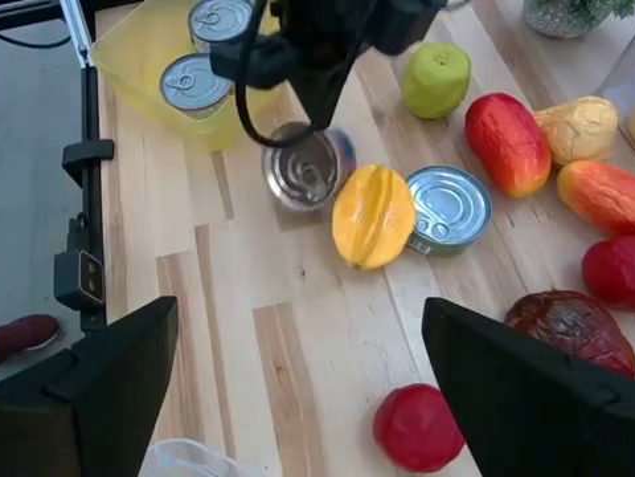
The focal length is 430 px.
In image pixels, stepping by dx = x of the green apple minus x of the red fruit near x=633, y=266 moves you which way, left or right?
Left.
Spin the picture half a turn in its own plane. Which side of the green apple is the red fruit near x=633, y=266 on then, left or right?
Left.
